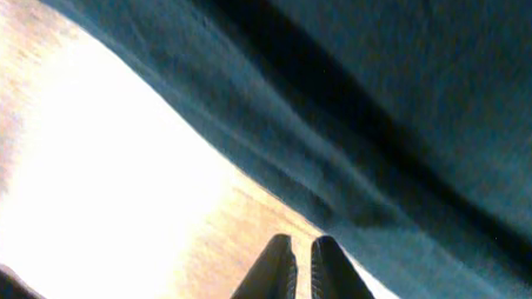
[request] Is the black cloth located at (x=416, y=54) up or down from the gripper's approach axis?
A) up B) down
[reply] A)
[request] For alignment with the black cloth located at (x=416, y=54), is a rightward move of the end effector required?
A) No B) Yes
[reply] B)
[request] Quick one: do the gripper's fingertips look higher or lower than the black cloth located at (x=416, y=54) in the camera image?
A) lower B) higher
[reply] A)
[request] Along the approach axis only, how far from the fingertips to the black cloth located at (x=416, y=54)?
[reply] 0.006 meters
